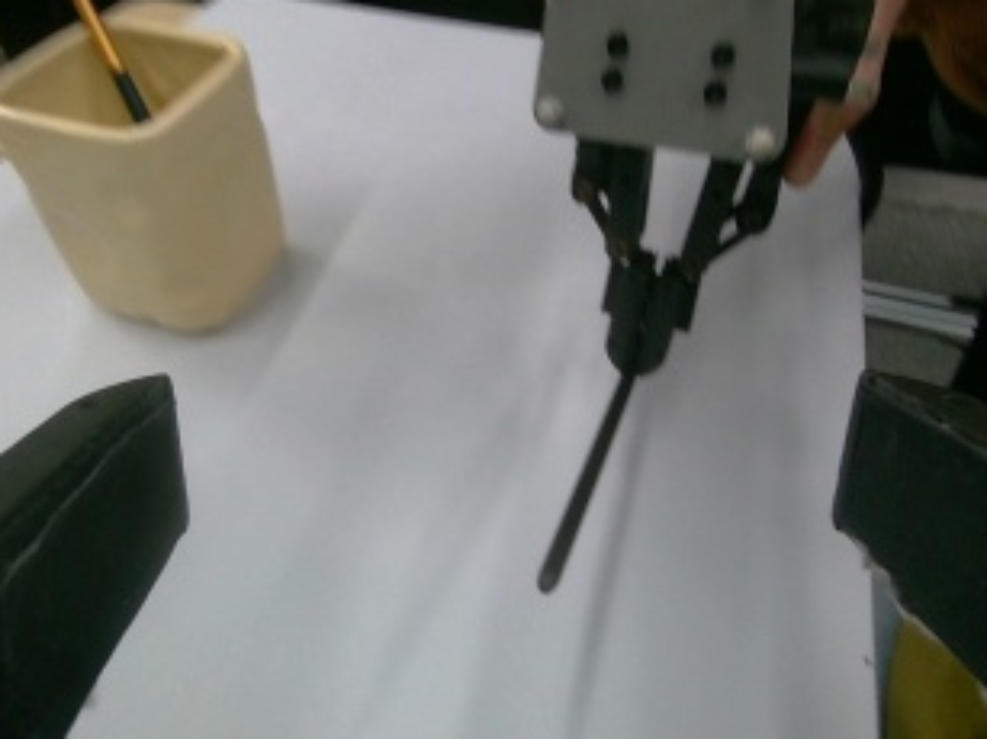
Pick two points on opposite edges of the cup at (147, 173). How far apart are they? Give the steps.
Real size ≈ 9.8 cm
Edge pixels: (50, 227), (255, 114)
Size in the image = sqrt((255 - 50)^2 + (227 - 114)^2) = 234 px
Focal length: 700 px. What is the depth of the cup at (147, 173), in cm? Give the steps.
Depth = focal length * real size / size in the image = 700 * 9.8 / 234 = 29.3 cm
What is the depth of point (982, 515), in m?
0.072
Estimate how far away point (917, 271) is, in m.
1.427
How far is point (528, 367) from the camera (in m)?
0.321
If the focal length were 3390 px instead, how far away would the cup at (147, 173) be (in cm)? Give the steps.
Depth = focal length * real size / size in the image = 3390 * 9.8 / 234 = 142.0 cm
